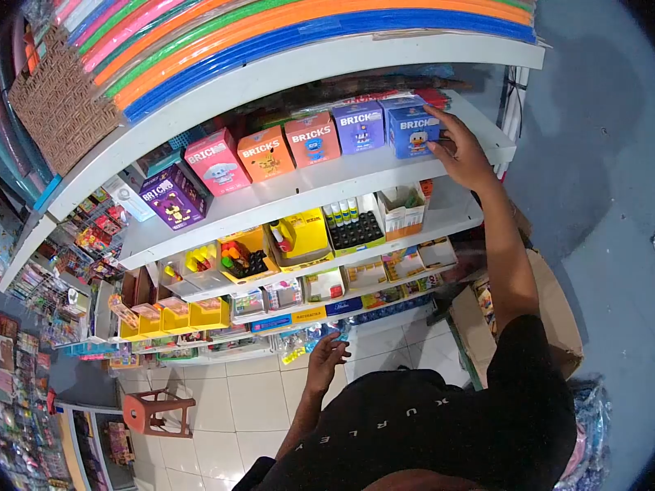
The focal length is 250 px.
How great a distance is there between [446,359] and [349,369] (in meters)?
0.586

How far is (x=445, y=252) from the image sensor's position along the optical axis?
861 mm

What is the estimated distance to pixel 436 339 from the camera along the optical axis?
1295mm

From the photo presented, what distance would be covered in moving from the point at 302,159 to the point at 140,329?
1.091m

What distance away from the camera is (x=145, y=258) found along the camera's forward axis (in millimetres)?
438

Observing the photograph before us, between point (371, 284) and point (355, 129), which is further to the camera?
point (371, 284)

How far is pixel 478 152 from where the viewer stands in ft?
1.046

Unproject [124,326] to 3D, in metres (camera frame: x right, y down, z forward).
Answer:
(-1.016, 0.404, 0.909)

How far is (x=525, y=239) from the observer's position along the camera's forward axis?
852mm

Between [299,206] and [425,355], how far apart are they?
129.7 centimetres

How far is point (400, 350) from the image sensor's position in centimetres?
134.6

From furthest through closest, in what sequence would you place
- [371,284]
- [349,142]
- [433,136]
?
1. [371,284]
2. [349,142]
3. [433,136]

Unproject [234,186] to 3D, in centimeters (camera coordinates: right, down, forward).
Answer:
(-17.2, -11.1, 43.7)

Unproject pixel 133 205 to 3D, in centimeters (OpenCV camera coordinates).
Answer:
(-42.5, -9.0, 42.9)

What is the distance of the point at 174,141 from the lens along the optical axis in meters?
0.430

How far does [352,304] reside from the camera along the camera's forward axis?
1049 millimetres

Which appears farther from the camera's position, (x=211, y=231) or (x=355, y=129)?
(x=211, y=231)

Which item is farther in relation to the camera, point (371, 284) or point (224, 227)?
point (371, 284)

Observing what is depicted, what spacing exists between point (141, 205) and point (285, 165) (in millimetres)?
341

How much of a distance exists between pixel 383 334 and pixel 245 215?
1257 mm

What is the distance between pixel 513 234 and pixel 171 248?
620mm

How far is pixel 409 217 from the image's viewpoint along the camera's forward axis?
1.782ft

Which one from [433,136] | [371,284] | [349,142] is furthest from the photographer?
[371,284]
